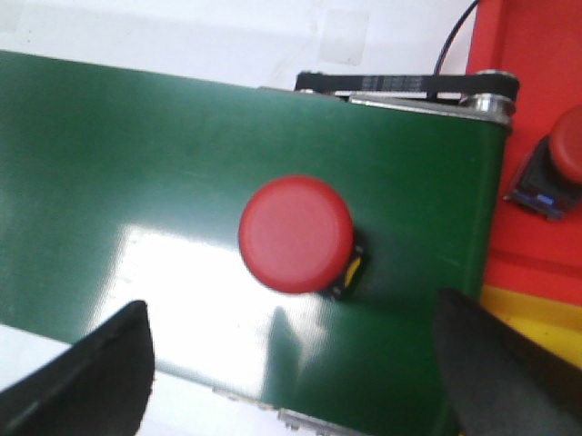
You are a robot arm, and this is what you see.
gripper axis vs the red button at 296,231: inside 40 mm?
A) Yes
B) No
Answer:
A)
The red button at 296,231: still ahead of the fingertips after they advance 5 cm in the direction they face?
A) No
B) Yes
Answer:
A)
